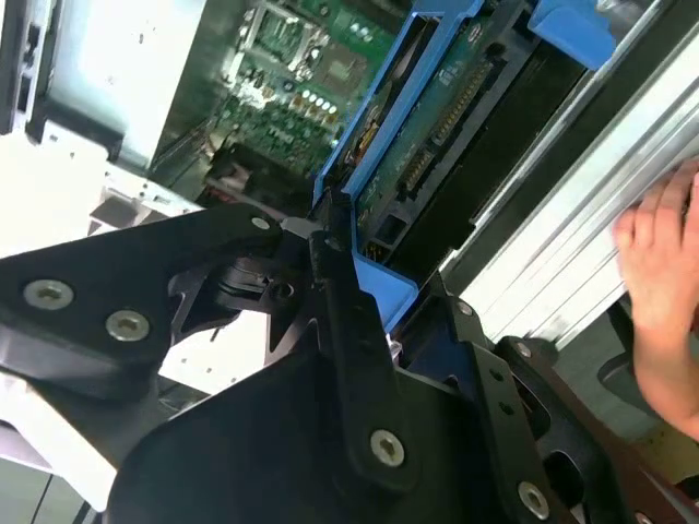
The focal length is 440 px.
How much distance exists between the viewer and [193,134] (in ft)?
1.30

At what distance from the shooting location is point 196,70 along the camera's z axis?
315 millimetres

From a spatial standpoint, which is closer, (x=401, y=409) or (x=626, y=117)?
(x=401, y=409)

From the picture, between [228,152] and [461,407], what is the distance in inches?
13.37

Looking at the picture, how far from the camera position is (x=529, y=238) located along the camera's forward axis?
52.3 cm

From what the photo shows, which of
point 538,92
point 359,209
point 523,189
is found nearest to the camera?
point 538,92

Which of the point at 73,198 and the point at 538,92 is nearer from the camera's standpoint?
the point at 538,92

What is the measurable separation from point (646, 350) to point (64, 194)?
30.60 inches

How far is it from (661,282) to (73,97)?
0.60 meters

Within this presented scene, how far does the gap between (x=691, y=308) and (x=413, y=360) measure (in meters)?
0.54

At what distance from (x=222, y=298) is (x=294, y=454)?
0.05 meters

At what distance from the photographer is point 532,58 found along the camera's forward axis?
10.2cm

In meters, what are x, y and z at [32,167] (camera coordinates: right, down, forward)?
(-0.365, -0.107, 0.496)

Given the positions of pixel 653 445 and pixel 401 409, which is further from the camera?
pixel 653 445

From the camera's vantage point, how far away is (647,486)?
8.6 cm

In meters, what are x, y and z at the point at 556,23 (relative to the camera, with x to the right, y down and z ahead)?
(0.046, -0.052, 0.095)

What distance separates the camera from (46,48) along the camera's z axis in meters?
0.28

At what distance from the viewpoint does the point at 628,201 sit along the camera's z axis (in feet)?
1.62

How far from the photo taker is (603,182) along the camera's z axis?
1.582 ft

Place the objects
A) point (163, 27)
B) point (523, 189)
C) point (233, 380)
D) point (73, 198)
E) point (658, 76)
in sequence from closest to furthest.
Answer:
point (163, 27), point (523, 189), point (658, 76), point (73, 198), point (233, 380)

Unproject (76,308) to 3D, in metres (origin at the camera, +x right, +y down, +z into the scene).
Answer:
(-0.041, 0.007, 0.065)

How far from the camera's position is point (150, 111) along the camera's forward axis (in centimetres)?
30.1

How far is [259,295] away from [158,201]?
0.25 meters
